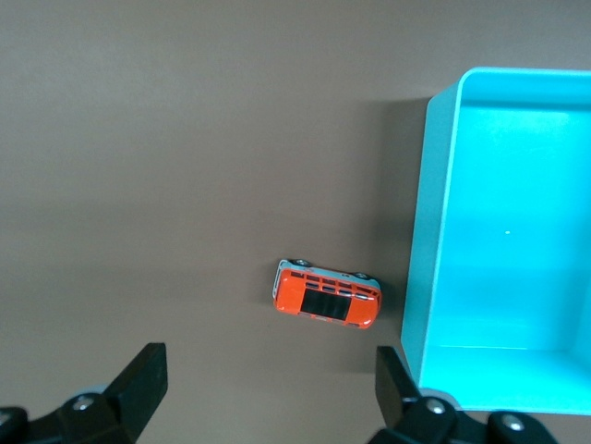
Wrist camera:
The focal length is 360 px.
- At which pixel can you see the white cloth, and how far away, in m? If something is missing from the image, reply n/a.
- n/a
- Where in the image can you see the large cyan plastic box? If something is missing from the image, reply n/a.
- (x=421, y=277)
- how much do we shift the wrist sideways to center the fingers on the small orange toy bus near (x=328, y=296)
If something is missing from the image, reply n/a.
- Right: 0.045 m.
